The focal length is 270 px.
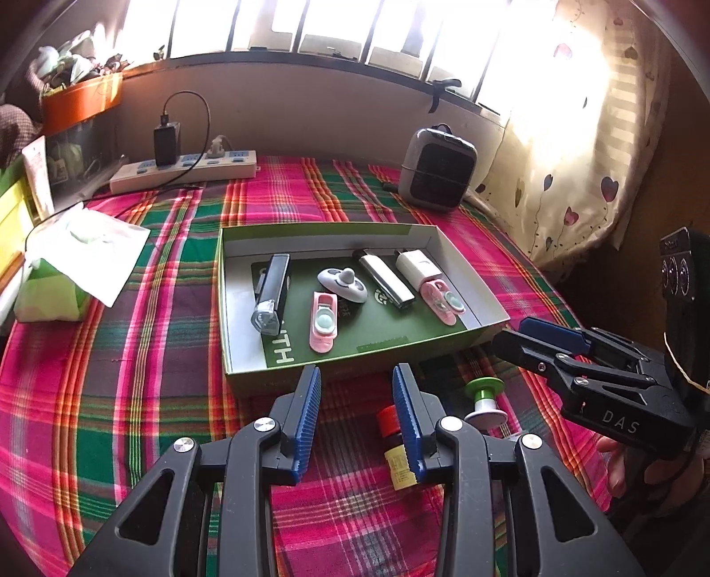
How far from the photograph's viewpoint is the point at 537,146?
1.525 feet

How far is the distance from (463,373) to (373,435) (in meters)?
0.099

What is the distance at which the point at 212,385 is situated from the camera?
6.32 inches

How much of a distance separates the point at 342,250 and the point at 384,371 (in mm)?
141

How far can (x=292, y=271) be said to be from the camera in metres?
0.250

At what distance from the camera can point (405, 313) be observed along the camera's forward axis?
0.248 metres

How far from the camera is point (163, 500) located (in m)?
0.044

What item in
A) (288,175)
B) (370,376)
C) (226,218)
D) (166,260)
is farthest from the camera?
(288,175)

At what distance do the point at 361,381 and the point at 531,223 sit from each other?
59.3cm

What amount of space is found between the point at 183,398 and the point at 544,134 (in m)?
0.792

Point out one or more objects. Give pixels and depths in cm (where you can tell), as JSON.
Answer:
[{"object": "green box", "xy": [248, 311]}, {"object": "plaid cloth", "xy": [133, 355], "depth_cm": 15.3}, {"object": "red-capped little bottle", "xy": [392, 437], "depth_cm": 14.6}]

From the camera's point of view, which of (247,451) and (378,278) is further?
(378,278)

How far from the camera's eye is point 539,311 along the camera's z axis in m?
0.315

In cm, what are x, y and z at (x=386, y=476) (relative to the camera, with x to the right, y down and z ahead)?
(2.0, 11.1, 14.7)

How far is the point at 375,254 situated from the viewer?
29.5 cm

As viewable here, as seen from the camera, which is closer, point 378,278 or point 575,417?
point 575,417

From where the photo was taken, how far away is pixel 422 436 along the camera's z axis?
0.072m

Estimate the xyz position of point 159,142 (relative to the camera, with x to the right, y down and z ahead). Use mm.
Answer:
(-297, -243, 284)
